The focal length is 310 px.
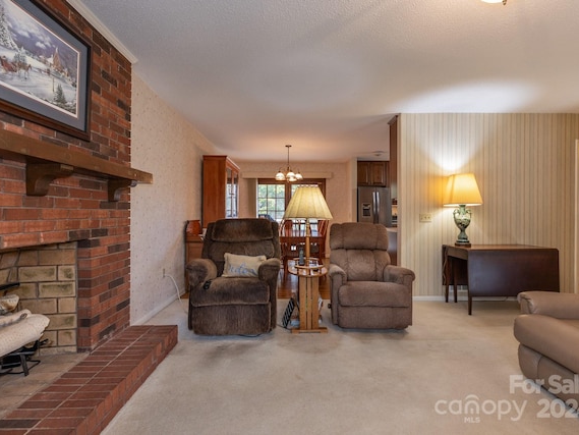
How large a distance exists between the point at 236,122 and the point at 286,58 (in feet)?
6.34

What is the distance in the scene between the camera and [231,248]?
325 centimetres

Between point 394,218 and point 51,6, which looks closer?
point 51,6

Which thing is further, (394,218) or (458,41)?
(394,218)

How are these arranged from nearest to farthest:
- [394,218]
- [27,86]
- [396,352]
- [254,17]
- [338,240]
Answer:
[27,86] → [254,17] → [396,352] → [338,240] → [394,218]

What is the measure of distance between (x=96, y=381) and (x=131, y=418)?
29cm

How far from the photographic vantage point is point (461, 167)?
3926 millimetres

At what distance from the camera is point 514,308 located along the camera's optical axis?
357cm

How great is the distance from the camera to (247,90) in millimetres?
3126

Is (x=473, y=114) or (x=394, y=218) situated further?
(x=394, y=218)

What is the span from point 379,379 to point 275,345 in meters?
0.87

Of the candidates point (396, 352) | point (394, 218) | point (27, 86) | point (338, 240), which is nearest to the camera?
point (27, 86)

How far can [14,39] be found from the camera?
4.74ft

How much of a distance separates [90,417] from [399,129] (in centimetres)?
401

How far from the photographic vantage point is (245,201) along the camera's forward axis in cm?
744

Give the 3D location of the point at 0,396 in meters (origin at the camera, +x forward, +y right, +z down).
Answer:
(1.57, -1.48, 0.92)

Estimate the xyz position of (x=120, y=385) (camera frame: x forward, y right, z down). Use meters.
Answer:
(1.68, -0.93, 0.92)

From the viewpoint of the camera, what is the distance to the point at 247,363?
87.8 inches

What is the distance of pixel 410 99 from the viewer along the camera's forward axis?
3420 mm

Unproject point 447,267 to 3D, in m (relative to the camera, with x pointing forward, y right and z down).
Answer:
(3.77, 1.93, 0.61)

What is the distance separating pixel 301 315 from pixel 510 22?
2.69m

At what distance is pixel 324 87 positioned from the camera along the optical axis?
305 centimetres

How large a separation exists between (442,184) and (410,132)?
78 centimetres
